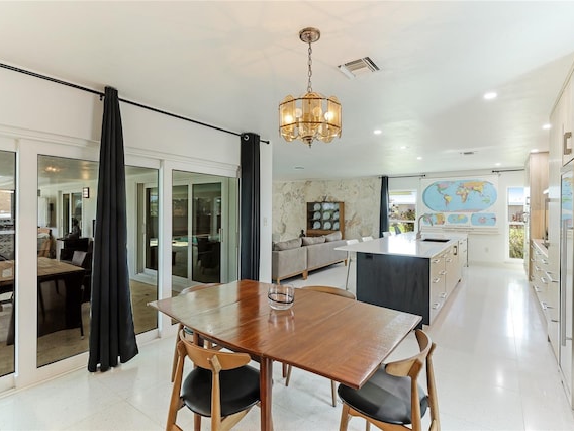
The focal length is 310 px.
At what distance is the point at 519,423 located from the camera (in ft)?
6.57

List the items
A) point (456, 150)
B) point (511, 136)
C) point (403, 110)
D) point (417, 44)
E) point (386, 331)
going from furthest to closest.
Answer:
1. point (456, 150)
2. point (511, 136)
3. point (403, 110)
4. point (417, 44)
5. point (386, 331)

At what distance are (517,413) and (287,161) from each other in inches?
211

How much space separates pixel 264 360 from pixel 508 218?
8359 mm

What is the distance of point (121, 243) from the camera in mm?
2803

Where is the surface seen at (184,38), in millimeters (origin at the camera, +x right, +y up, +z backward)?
(-645, 1112, -1972)

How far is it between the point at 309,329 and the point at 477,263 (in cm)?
774

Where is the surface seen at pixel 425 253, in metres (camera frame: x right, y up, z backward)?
(1.65, -0.45, -3.62)

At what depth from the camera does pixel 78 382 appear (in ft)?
8.44

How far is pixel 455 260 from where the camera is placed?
5201 mm

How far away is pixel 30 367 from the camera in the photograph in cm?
254

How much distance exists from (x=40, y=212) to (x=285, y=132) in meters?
2.19

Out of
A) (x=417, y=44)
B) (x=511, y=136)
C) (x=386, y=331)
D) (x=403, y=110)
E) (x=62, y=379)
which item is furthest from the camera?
(x=511, y=136)

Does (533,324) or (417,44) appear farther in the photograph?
(533,324)

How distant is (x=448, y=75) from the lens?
2.43 m

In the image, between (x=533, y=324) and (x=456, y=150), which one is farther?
(x=456, y=150)

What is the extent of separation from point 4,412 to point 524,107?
5.17m

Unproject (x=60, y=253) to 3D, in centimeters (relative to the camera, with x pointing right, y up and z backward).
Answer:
(-206, -34, -288)

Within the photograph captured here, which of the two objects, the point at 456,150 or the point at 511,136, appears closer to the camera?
the point at 511,136

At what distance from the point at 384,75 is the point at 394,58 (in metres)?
0.28

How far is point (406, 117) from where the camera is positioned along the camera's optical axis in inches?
138

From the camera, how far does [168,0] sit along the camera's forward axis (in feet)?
5.30

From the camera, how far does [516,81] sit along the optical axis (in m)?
2.53
